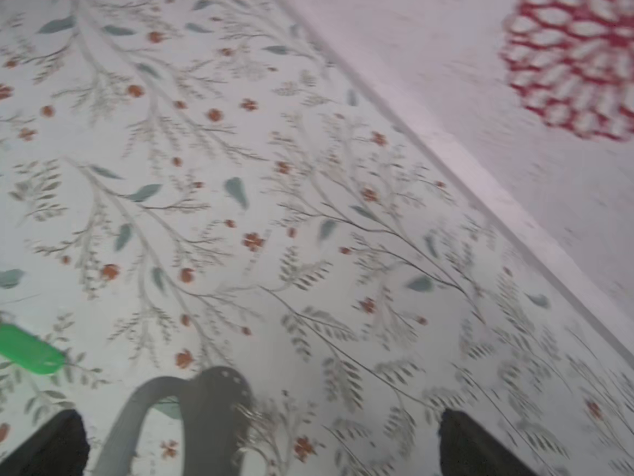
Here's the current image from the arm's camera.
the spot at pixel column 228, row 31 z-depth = 393 mm
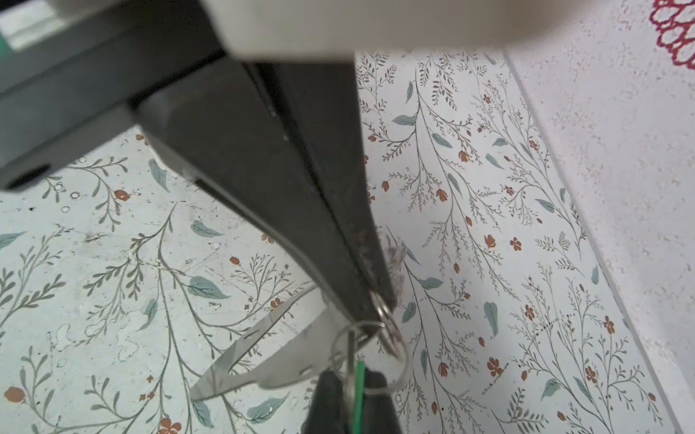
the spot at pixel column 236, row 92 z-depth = 73 mm
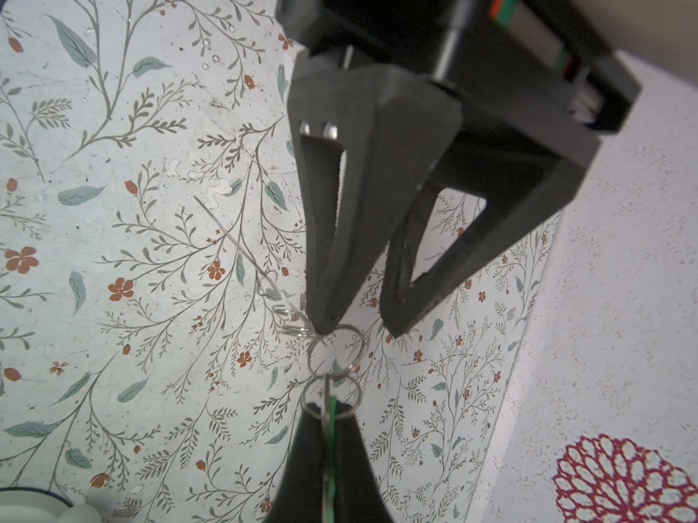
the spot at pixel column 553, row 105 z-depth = 77 mm
